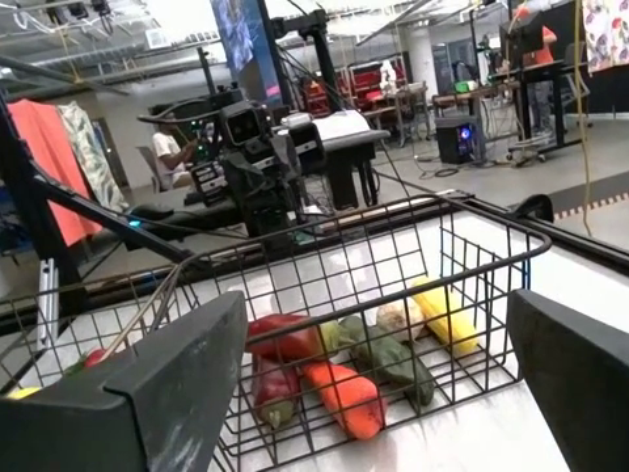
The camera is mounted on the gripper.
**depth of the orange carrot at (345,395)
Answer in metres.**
Depth: 0.321 metres.

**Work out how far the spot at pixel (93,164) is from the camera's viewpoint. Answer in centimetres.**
About 454.8 centimetres.

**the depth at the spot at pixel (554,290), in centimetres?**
Roughly 45.6 centimetres from the viewpoint.

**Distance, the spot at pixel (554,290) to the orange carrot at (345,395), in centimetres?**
About 28.5 centimetres.

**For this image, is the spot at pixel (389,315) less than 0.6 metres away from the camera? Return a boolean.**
True

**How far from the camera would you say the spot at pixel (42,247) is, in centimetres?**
70.2 centimetres or so.

